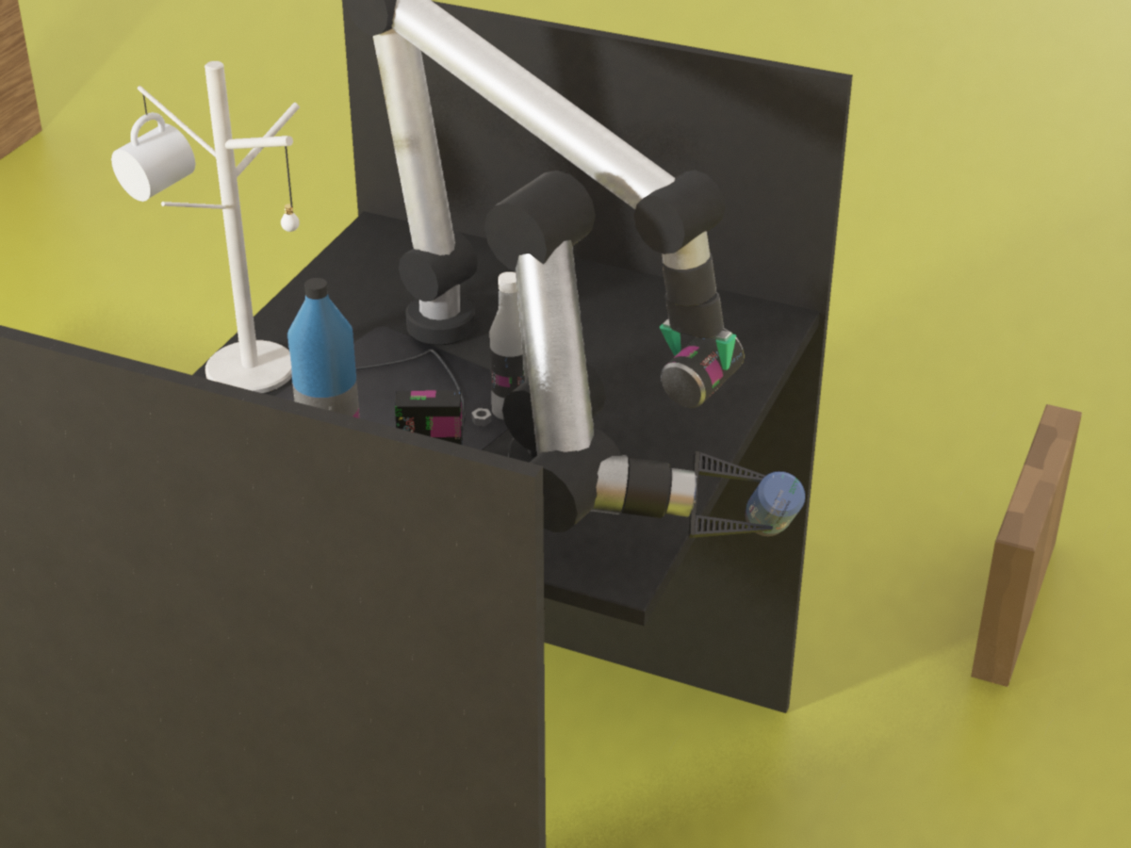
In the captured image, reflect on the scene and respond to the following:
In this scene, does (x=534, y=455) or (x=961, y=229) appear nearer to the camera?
(x=534, y=455)

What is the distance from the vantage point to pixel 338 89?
5708 mm

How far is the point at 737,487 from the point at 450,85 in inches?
34.02

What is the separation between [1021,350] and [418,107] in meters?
2.272

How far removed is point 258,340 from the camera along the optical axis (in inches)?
113.61

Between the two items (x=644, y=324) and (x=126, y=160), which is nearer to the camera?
(x=126, y=160)

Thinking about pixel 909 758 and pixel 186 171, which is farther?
pixel 909 758

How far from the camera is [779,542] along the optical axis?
328.4cm

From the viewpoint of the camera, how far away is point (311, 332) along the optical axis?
246.4 cm

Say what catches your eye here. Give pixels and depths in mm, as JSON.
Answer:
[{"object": "bulb", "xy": [289, 220], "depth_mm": 2582}, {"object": "bottle", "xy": [505, 345], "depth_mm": 2656}]

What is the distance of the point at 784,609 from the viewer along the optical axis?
3.367 metres

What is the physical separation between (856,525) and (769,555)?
2.343 feet

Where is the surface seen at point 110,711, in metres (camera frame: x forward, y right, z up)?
(2.357, -0.584, -0.370)

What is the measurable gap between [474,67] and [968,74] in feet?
11.741

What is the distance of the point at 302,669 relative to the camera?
7.061 feet

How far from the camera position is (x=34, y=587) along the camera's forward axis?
227.5 cm

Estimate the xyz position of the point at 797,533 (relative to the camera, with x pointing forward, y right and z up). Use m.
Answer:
(3.256, 0.412, -0.195)

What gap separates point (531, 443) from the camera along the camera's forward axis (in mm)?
2563
